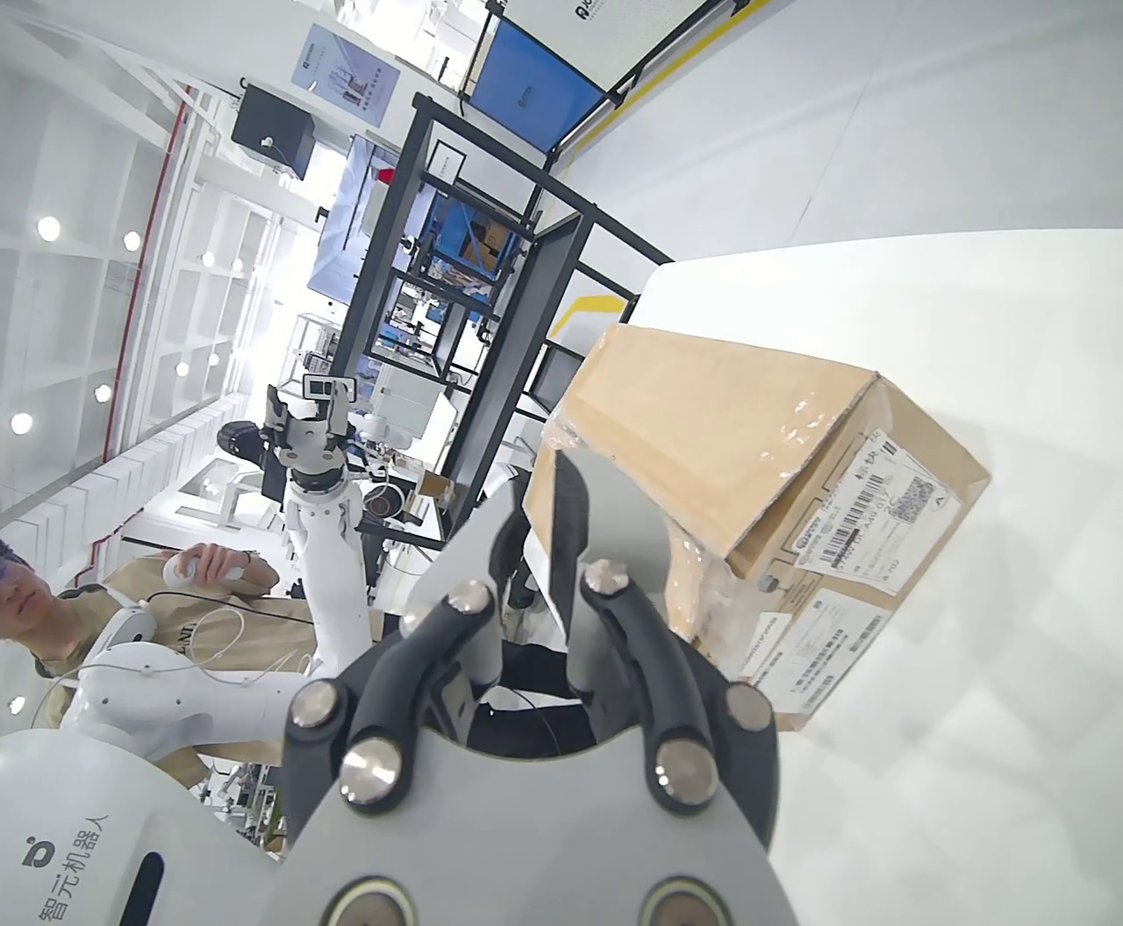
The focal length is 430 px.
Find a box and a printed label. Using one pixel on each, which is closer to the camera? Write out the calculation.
Box: at (804, 471), depth ≈ 22.3 cm
Printed label: at (887, 512), depth ≈ 25.1 cm
Compare the depths: 22.3 < 25.1
Closer to the camera: box
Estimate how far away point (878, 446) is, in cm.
22.6
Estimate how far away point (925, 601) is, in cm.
28.2
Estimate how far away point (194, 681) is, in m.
0.480
